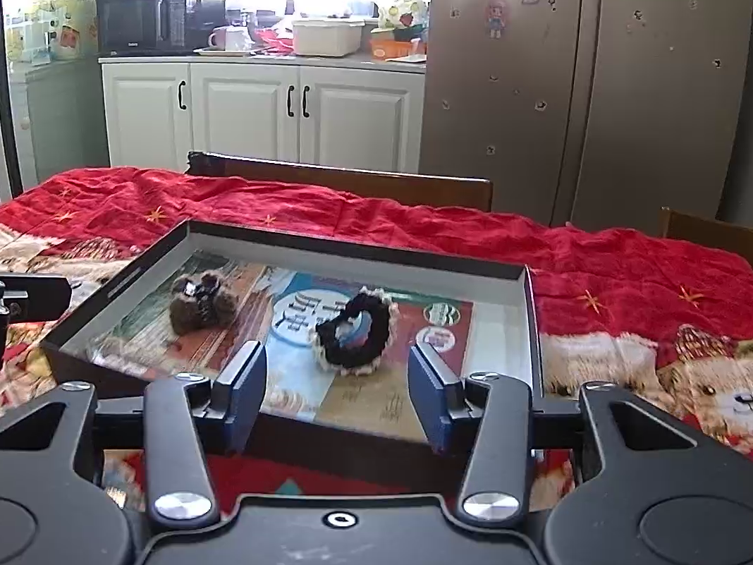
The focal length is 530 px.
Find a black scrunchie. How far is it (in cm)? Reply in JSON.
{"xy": [364, 302], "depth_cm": 38.4}
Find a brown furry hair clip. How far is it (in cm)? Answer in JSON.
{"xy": [199, 305], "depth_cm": 38.7}
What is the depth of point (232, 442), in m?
0.093
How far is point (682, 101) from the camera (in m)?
1.170
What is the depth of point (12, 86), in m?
1.777
